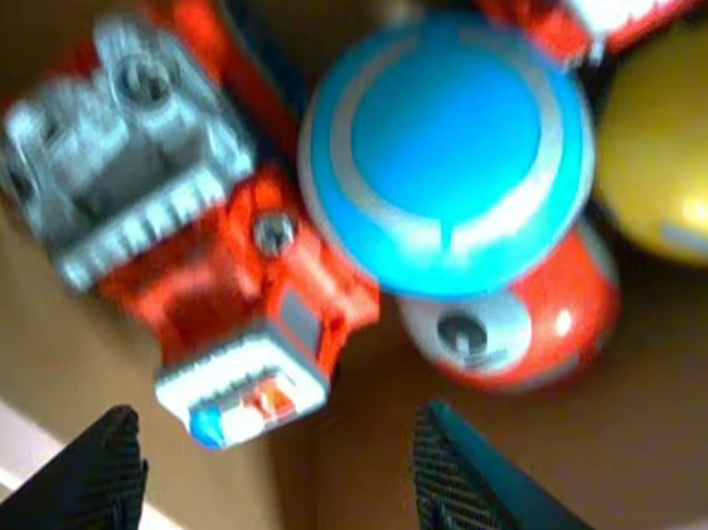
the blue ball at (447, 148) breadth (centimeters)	5
